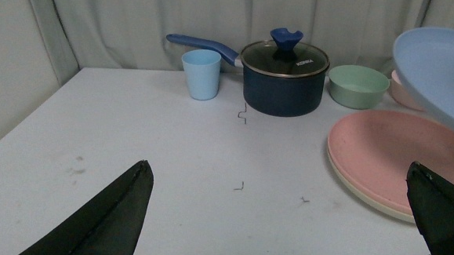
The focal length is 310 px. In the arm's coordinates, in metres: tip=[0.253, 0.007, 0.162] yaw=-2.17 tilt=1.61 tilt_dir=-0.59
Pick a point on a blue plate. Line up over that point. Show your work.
Blue plate: pixel (445, 66)
Where the gripper would land: below the image
Error right in the image ~ 0.266 m
Error up in the image ~ 0.314 m
Image right, in the arm's axes = (cos(yaw), sin(yaw)) = (cos(-2.17), sin(-2.17)) = (-0.564, -0.826)
Image up, in the arm's axes = (-sin(yaw), cos(yaw)) = (0.826, -0.564)
Move = error right * image right + error up * image up = 0.266 * (-0.564, -0.826) + 0.314 * (0.826, -0.564) = (0.109, -0.397) m
Goal = tip + move = (0.253, 0.007) + (0.109, -0.397) = (0.362, -0.390) m
Length of the move = sqrt(0.109**2 + (-0.397)**2) = 0.412 m
Lined up to begin with (within 0.02 m)? 0.412 >= 0.02, so no
